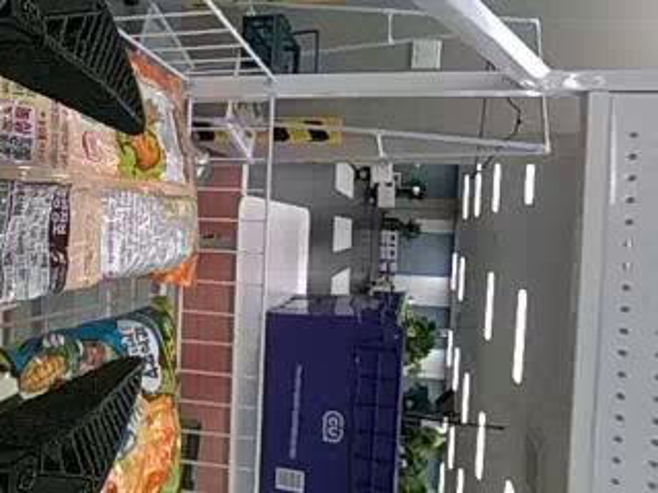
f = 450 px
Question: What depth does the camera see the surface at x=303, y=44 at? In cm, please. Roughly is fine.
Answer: 197

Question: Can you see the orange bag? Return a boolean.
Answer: true

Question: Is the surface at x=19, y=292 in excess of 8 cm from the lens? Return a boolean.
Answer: true

